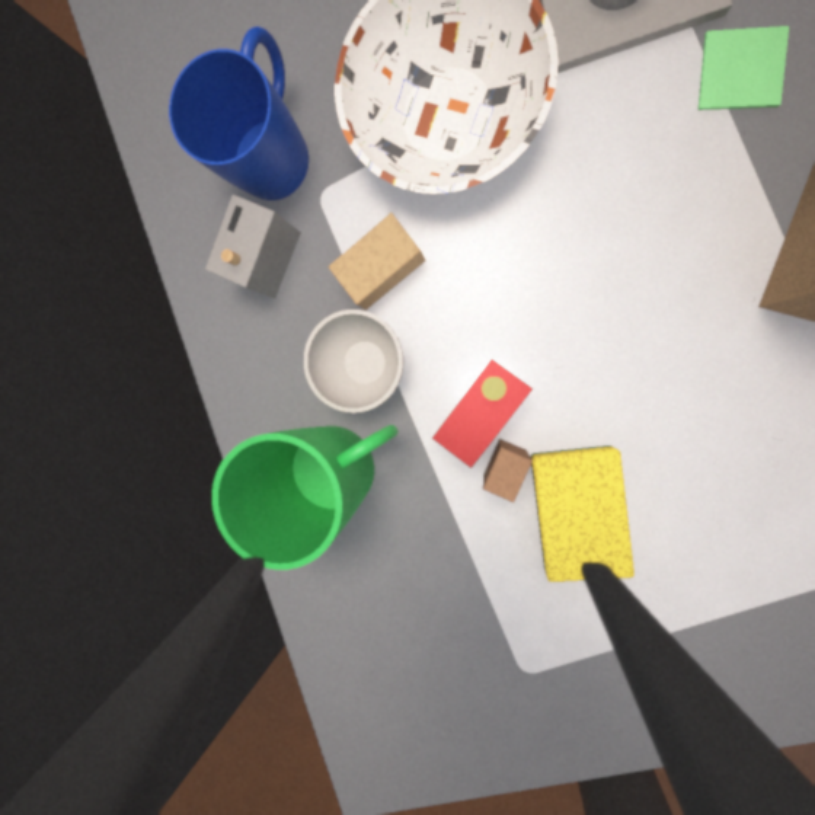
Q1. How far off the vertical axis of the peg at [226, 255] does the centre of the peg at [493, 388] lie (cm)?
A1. 22.5 centimetres

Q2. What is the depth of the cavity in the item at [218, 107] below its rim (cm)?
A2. 8.0 centimetres

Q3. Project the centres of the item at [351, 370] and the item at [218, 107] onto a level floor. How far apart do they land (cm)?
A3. 19.6 centimetres

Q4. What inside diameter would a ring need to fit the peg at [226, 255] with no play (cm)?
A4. 1.0 centimetres

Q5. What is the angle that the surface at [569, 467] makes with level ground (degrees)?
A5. 0°

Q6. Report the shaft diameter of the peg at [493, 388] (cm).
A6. 1.7 centimetres

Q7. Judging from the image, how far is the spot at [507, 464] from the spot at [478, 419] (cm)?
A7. 3.9 centimetres

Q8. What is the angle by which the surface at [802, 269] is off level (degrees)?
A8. 90°

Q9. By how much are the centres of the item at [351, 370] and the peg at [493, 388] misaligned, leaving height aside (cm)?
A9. 11.1 centimetres

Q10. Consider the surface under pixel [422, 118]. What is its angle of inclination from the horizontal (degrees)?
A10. 0°

